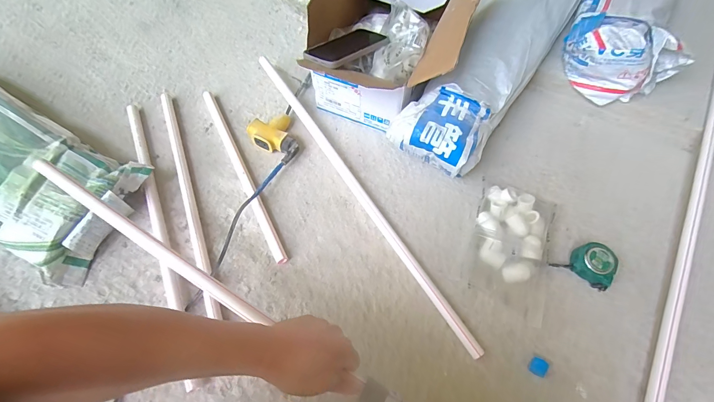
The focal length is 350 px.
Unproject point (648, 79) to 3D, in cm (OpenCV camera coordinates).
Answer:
(60.7, -25.4, 72.4)

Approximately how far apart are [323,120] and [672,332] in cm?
71.3

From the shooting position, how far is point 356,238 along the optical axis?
644 mm

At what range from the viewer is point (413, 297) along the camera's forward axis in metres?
0.59

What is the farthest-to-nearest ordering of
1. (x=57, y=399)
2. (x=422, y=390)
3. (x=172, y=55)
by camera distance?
(x=172, y=55)
(x=422, y=390)
(x=57, y=399)

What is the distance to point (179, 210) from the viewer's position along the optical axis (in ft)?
2.19

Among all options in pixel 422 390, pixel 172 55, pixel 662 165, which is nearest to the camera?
pixel 422 390

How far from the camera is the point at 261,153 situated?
737 mm

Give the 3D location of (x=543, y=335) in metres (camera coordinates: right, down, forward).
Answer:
(0.297, 0.214, 0.553)

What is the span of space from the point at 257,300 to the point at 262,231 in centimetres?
12.5

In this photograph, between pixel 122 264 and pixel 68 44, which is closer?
pixel 122 264

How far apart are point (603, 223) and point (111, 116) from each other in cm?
103.4

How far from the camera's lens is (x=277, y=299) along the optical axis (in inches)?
23.44

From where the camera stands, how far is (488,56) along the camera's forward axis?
2.232 ft

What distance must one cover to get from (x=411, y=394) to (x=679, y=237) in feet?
1.77

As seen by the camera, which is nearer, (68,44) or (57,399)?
(57,399)

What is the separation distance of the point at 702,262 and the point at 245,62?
1.00m

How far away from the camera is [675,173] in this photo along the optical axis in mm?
691

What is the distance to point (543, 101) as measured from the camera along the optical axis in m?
0.77

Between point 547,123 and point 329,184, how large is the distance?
49.1cm

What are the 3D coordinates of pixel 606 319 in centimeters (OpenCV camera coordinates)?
(40.4, 19.1, 56.4)

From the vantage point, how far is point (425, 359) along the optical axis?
54.3 centimetres

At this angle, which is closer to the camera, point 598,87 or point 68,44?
point 598,87
